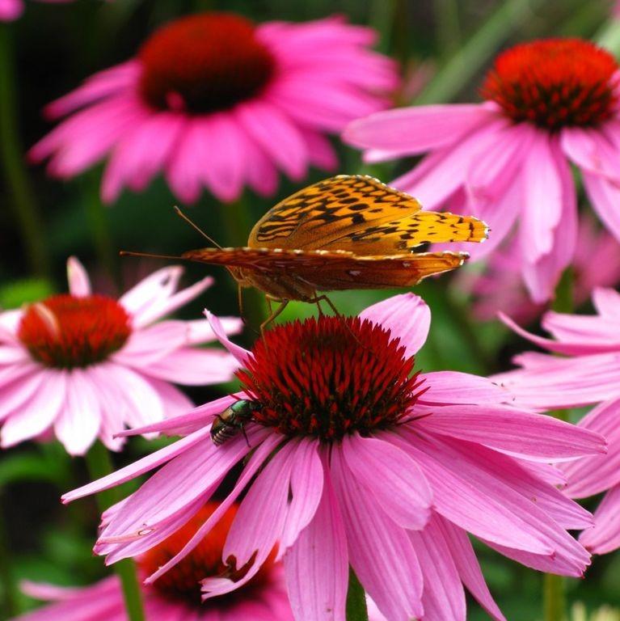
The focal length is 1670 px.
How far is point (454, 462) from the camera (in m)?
0.291
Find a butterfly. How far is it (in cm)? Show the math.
Position in the image: (343, 242)
Endpoints: (181, 257), (484, 223)
Size in the image = sqrt((484 - 181)^2 + (257 - 223)^2) = 305 px
Physical size ≈ 5.9 cm
Distance = focal length * physical size / size in the image = 1670 * 5.9 / 305 = 32.3 cm
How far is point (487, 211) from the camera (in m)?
0.399
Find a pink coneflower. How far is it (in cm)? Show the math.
Position in the image: (363, 471)
Endpoints: (72, 492), (597, 451)
Size in the image = sqrt((597 - 72)^2 + (492 - 451)^2) = 527 px
Physical size ≈ 9.0 cm
Distance = focal length * physical size / size in the image = 1670 * 9.0 / 527 = 28.5 cm
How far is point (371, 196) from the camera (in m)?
0.333
